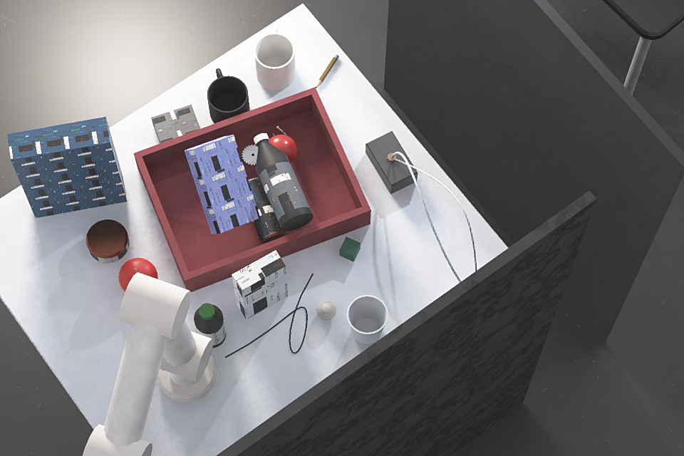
Q: How far back from the lens is the gear @ (249, 154)?
[1] 3.5 metres
[2] 1.9 metres
A: [1]
Q: What is the distance between the camera and the ball @ (326, 310)?
[1] 2.0 metres
[2] 5.8 metres
[3] 3.4 metres
A: [3]
Q: Give the 3D distance separating the gear @ (249, 154) and the surface at (668, 73).
[1] 2.5 metres
[2] 0.8 metres
[3] 1.4 metres
[4] 4.5 metres
A: [3]
Q: Judging from the image, how far is the surface at (39, 123) from the can @ (266, 214)?
[1] 0.7 metres
[2] 1.9 metres
[3] 1.2 metres
[4] 0.4 metres
A: [3]
